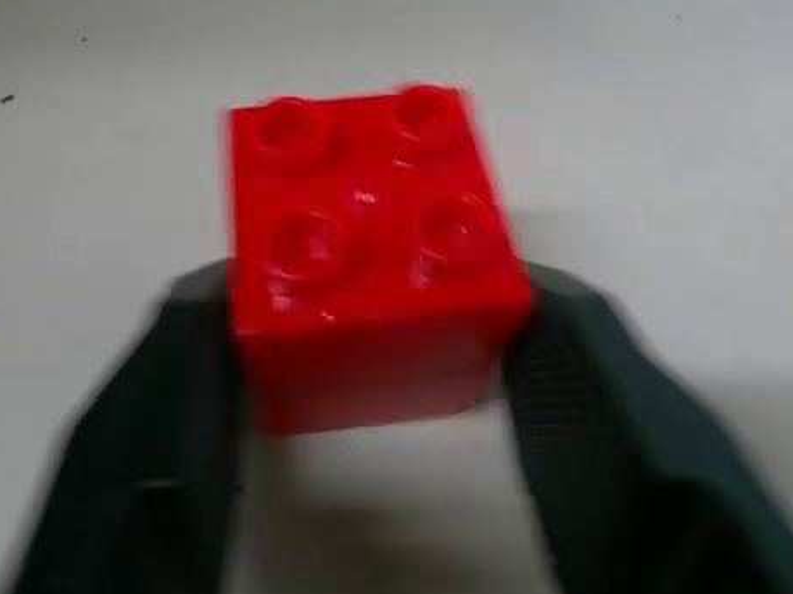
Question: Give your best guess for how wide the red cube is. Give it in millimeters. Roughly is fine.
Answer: 31 mm

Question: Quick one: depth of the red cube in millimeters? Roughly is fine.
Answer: 75 mm

